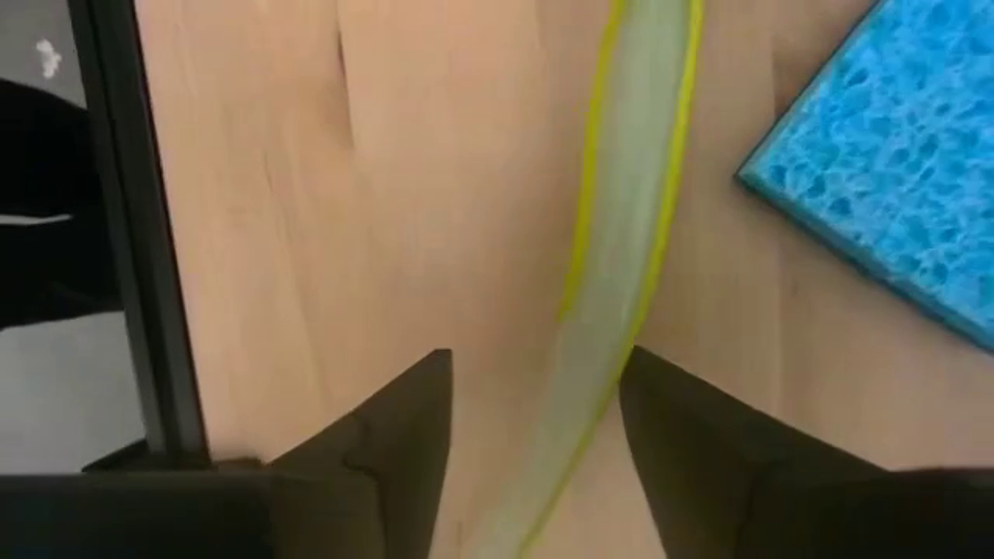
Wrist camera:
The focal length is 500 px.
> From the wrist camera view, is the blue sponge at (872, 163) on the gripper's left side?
no
